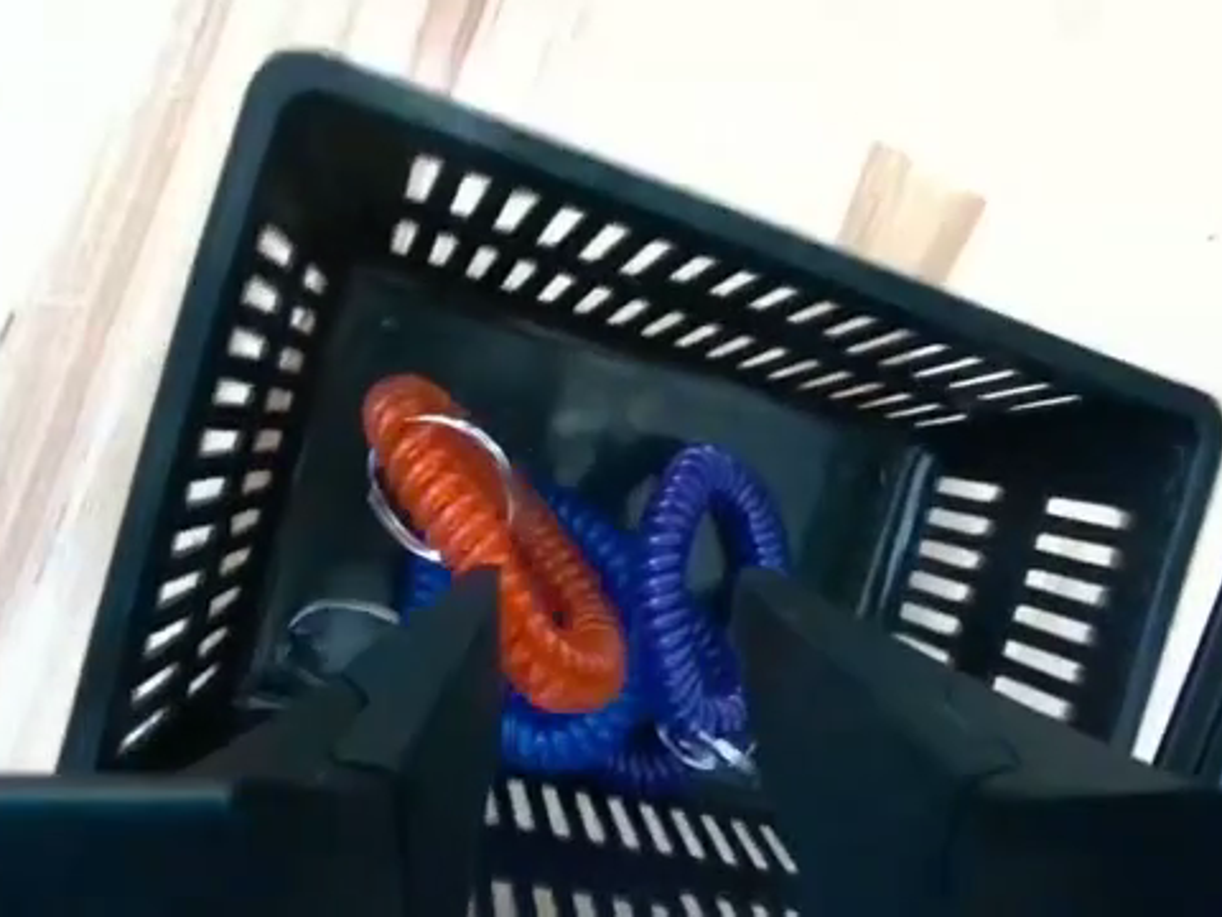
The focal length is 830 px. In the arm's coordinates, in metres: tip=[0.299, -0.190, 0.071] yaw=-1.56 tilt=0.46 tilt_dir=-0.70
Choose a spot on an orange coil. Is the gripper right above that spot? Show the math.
Orange coil: at (563, 661)
Spot straight below the gripper: (561, 588)
Error right in the picture ≈ -0.003 m
Error up in the picture ≈ -0.009 m
Picture right, in the arm's axes = (cos(yaw), sin(yaw)) = (cos(-1.56), sin(-1.56)) = (0.011, -1.000)
Picture up, in the arm's axes = (-sin(yaw), cos(yaw)) = (1.000, 0.011)
Move = error right · picture right + error up · picture up = -0.003 · (0.011, -1.000) + (-0.009) · (1.000, 0.011) = (-0.009, 0.003) m
Goal = tip + move = (0.299, -0.190) + (-0.009, 0.003) = (0.290, -0.187) m
Length of the move = √((-0.009)² + 0.003²) = 0.009 m
Lined up (within 0.02 m)? 0.009 < 0.02, so yes
